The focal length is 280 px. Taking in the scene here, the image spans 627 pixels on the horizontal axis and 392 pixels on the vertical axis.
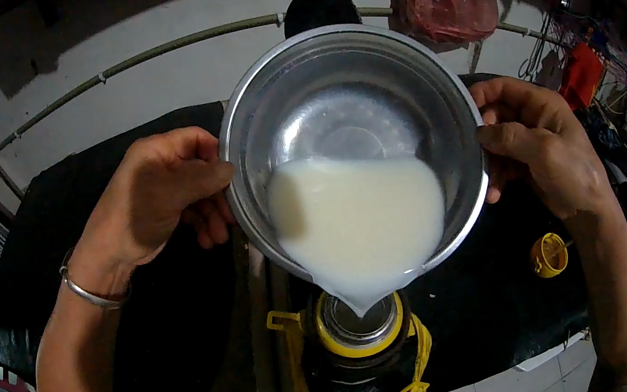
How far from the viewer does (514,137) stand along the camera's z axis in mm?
138

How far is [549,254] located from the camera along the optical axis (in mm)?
324

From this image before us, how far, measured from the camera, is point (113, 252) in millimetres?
127

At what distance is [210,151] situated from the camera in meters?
0.182

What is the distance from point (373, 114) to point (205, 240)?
0.169m

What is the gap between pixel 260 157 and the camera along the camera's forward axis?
0.217 meters

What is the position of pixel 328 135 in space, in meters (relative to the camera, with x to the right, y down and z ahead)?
(0.013, -0.051, 0.235)

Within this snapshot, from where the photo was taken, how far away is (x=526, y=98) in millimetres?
138

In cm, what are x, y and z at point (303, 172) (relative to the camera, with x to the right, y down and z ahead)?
(-0.8, -1.9, 22.8)

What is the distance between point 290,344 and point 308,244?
0.338 ft

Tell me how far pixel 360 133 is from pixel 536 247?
0.347 m

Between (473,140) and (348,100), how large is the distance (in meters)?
0.111

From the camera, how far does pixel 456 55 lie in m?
0.786

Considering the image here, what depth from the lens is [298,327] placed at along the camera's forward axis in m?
0.228

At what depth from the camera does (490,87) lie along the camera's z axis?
157 mm

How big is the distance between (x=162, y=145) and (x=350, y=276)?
147mm

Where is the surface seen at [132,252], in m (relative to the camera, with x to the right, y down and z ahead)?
(-0.103, 0.030, 0.134)
